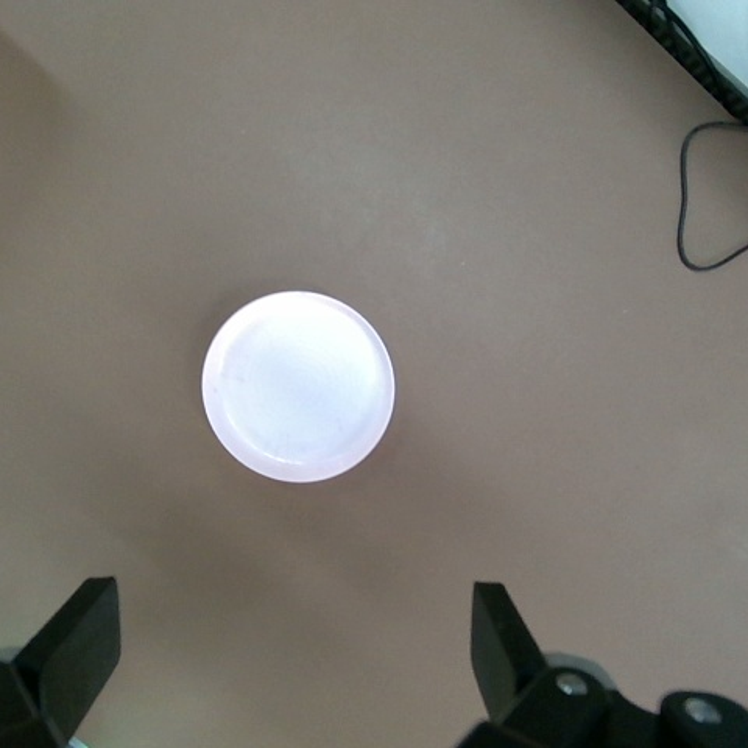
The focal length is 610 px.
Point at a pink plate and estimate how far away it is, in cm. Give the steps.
Position in the image: (298, 388)
Endpoints: (201, 387), (395, 387)
Apparent size = 395 - 201 = 194 px
True size ≈ 18.7 cm
Depth = focal length × true size / apparent size = 610 × 18.7 / 194 = 58.8 cm
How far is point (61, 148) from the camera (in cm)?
57.6
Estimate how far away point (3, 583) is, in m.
0.65
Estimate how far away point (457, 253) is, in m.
0.57
